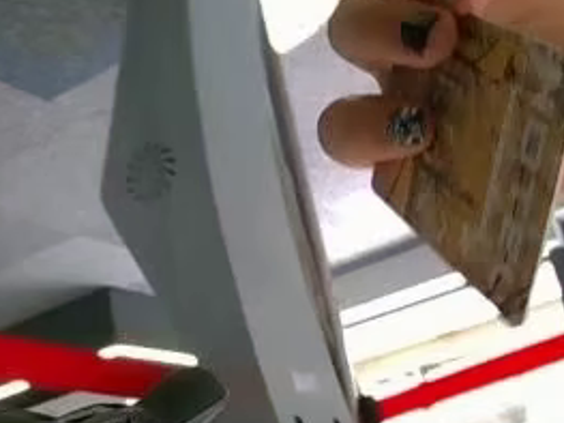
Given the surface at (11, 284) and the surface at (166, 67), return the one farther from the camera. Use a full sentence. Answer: For the surface at (11, 284) versus the surface at (166, 67), the deeper object is the surface at (11, 284).
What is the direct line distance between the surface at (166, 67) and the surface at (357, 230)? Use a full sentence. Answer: Taking depth into account, the surface at (166, 67) and the surface at (357, 230) are 6.3 ft apart.
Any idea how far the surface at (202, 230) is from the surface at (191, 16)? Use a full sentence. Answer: A straight line from the surface at (202, 230) to the surface at (191, 16) would be 1.1 ft long.
